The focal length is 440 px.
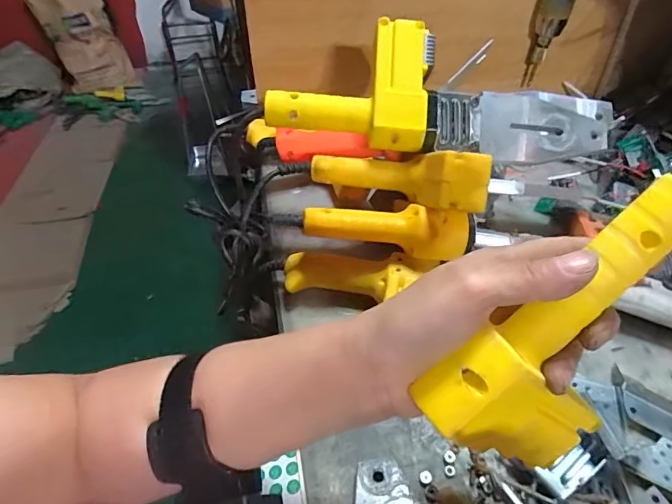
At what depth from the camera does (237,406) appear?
0.780 feet

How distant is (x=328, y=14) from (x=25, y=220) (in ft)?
5.623

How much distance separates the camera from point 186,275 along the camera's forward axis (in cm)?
168.4

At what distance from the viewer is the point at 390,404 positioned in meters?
0.214

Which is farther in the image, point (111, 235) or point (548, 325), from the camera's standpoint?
point (111, 235)

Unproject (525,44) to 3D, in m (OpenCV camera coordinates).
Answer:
(0.277, -0.302, 0.627)

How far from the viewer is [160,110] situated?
230.2cm

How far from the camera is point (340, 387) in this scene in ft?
0.704

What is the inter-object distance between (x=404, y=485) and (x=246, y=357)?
15.6cm

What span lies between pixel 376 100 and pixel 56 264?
5.349ft

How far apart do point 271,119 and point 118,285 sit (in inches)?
56.33

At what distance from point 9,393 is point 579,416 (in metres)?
0.311

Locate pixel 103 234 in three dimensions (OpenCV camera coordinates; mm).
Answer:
(-879, -65, 1710)

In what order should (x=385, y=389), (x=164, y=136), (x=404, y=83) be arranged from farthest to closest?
(x=164, y=136) → (x=404, y=83) → (x=385, y=389)

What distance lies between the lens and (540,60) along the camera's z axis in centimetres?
62.6

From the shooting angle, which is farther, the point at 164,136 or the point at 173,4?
the point at 173,4

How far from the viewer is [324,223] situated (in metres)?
0.401

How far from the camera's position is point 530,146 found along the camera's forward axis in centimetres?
42.3

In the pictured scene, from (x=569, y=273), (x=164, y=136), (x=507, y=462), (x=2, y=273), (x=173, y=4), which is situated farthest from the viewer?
(x=173, y=4)

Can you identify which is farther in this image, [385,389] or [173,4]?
[173,4]

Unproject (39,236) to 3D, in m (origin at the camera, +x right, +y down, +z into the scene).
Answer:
(-1.122, -0.058, 1.716)

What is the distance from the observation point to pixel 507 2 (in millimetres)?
584

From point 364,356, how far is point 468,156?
219mm
